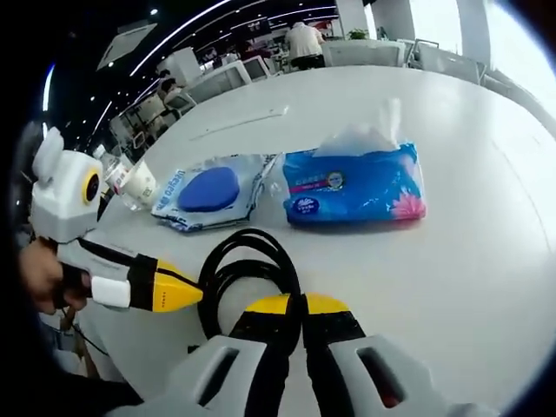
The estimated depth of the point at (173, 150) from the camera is 464 mm.
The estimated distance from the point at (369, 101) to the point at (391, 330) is 419 mm.
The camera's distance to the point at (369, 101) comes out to 332 mm.
